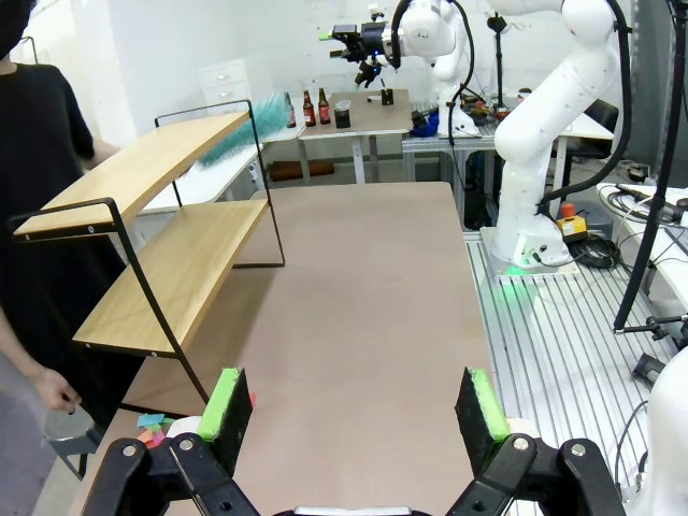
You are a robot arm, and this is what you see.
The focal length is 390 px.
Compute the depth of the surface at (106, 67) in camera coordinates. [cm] About 155.8 cm
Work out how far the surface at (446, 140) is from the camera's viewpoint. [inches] About 75.4 in
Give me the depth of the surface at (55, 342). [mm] About 617 mm
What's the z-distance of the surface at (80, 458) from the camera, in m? About 1.234 m
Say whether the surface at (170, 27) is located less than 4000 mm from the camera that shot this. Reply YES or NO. YES
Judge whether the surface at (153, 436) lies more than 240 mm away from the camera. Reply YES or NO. YES
